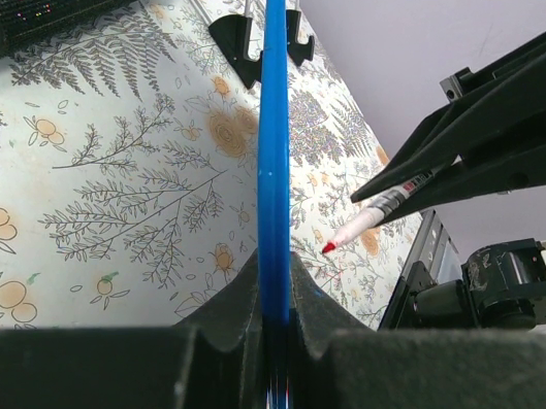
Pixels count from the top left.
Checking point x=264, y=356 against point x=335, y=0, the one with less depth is point x=264, y=356.
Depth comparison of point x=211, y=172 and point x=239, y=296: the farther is point x=211, y=172.
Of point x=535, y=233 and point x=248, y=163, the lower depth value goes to point x=248, y=163.
